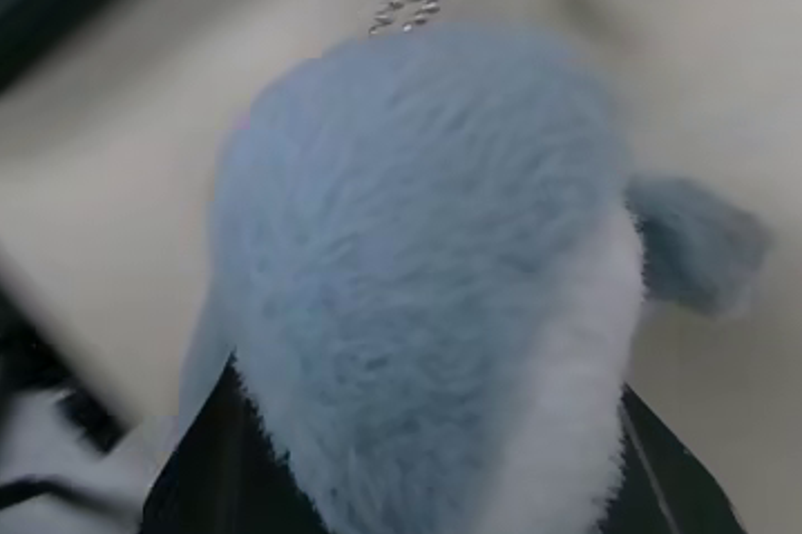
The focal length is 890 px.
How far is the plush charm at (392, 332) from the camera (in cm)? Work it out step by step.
Real span ≈ 3.4 cm
Edge pixels: (213, 258), (619, 427)
Span in pixels = √((619 − 213)² + (427 − 258)²) = 440 px
Distance = focal length × real span / span in pixels = 890 × 3.4 / 440 = 6.9 cm
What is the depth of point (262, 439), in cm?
6.8
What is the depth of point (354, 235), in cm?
6.5
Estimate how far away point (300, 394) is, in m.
0.07
